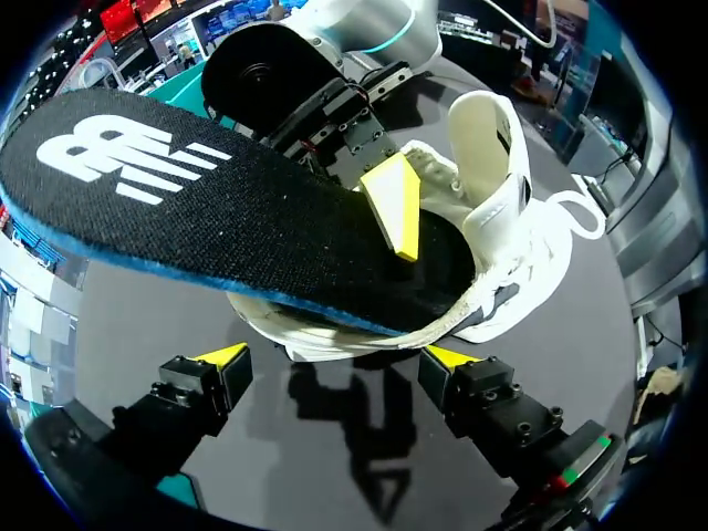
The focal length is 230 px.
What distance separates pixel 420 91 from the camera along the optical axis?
1.201 ft

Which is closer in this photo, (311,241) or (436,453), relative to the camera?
(311,241)

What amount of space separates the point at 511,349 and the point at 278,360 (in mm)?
208

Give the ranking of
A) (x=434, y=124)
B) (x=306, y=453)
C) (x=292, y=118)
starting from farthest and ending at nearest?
(x=434, y=124) > (x=306, y=453) > (x=292, y=118)

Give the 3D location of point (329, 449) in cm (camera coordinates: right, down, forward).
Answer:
(-1.4, 14.9, 14.5)

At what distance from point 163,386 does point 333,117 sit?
0.464 ft

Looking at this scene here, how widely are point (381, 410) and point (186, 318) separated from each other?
21.2 centimetres

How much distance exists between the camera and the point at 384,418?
154mm

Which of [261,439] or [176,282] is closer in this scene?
[261,439]

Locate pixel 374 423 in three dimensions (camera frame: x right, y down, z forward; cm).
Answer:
(2.2, 12.4, 15.3)

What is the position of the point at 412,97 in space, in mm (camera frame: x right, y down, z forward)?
(126, -319, 352)

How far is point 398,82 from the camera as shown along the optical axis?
0.342 ft

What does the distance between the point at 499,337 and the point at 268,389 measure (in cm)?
20.7

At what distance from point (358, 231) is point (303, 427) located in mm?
165

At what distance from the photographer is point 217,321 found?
0.656 ft

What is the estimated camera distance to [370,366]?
174 mm

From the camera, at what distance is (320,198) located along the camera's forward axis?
7.8 centimetres

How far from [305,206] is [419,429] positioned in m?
0.18

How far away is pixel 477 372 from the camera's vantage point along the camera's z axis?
6.3 centimetres

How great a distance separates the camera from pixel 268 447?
146 mm

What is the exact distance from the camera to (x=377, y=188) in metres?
0.09

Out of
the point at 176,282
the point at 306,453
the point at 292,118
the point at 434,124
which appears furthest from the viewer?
the point at 434,124

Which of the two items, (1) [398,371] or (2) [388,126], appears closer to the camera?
(1) [398,371]
